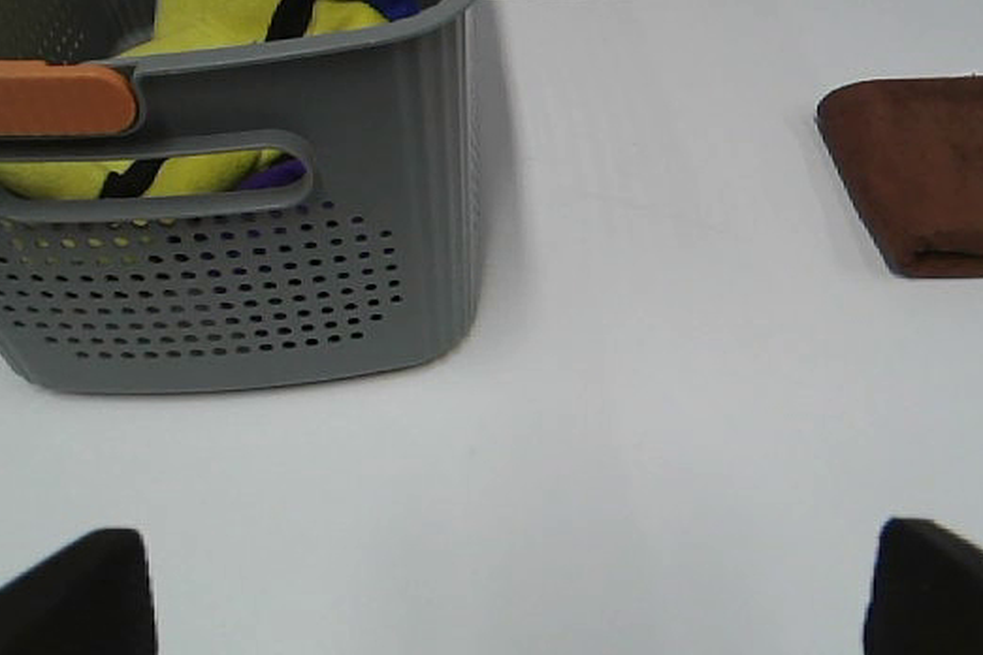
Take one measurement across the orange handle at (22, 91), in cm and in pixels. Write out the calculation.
Actual size ≈ 2.3 cm
Edge pixels: (22, 137), (23, 62)
Size in the image = sqrt((23 - 22)^2 + (137 - 62)^2) = 75 px
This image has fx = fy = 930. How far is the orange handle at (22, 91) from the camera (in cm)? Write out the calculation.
Depth = focal length * actual size / size in the image = 930 * 2.3 / 75 = 28.5 cm
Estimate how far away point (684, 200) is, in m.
0.512
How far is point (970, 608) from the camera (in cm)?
9.8
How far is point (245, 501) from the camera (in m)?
0.399
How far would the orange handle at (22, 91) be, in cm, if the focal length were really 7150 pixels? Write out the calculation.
Depth = focal length * actual size / size in the image = 7150 * 2.3 / 75 = 219.3 cm
